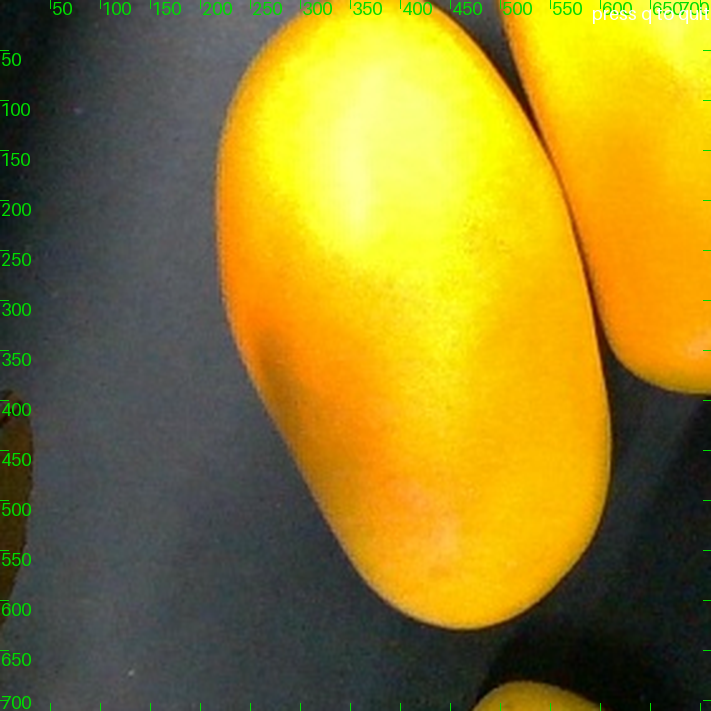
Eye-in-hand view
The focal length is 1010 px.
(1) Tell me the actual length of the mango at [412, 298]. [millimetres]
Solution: 106 mm
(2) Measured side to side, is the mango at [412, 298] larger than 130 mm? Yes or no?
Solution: No
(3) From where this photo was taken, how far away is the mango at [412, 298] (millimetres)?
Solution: 145 mm
